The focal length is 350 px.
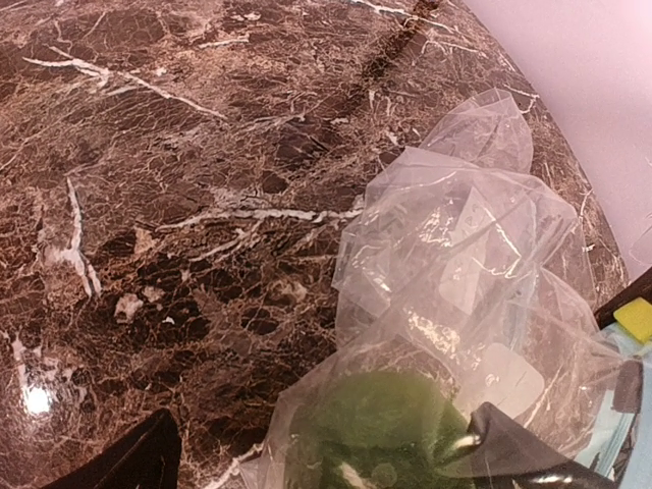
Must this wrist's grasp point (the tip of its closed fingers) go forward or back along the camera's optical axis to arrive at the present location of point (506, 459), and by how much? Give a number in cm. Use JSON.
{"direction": "back", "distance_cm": 2.6}

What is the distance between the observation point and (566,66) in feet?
1.429

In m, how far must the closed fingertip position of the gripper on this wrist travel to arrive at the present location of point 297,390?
0.087

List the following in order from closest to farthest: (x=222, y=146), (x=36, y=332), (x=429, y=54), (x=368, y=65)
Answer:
(x=36, y=332)
(x=222, y=146)
(x=368, y=65)
(x=429, y=54)

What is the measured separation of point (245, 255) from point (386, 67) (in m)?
0.232

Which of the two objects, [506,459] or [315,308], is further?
[315,308]

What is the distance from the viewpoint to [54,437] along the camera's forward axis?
0.119 m

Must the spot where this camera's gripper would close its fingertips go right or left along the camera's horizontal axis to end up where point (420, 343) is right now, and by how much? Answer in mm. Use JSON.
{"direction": "right", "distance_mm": 65}

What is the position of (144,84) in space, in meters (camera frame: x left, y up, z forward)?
(0.116, 0.109, 0.198)

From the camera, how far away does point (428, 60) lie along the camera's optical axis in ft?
1.108

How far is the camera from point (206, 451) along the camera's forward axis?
0.483 feet

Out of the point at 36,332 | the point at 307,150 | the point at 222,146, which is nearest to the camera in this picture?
the point at 36,332

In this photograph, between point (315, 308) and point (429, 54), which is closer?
point (315, 308)

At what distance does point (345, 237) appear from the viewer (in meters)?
0.218

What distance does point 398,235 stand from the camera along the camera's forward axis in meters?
0.234

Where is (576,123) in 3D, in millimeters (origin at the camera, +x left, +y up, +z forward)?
(-430, 203, 445)

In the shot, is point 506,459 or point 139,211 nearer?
point 506,459

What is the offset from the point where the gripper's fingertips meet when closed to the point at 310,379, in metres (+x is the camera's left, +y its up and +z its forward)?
(0.006, -0.018, 0.088)

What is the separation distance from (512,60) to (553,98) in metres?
0.095

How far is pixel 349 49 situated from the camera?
11.40 inches

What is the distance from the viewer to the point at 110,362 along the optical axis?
144mm

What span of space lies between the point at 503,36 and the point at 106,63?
62.7 centimetres

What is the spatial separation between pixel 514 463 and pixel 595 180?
576 millimetres

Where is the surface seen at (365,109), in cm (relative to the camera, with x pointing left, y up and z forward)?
(-3.9, 11.0, 26.7)

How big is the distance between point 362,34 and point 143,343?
0.331 meters

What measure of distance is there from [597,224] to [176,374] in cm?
54.7

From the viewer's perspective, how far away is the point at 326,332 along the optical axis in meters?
0.193
